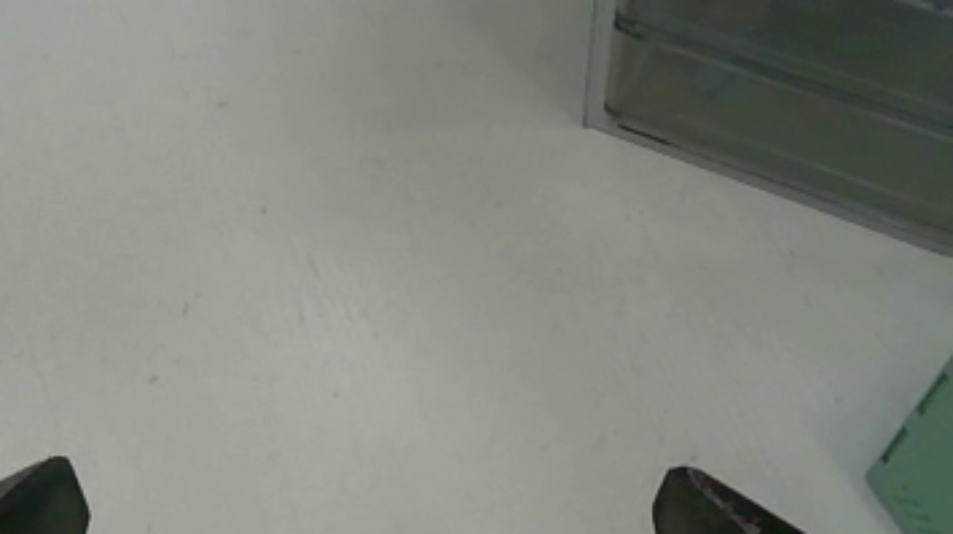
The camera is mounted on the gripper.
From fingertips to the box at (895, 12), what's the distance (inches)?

11.5 inches.

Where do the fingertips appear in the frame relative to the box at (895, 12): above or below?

Below.

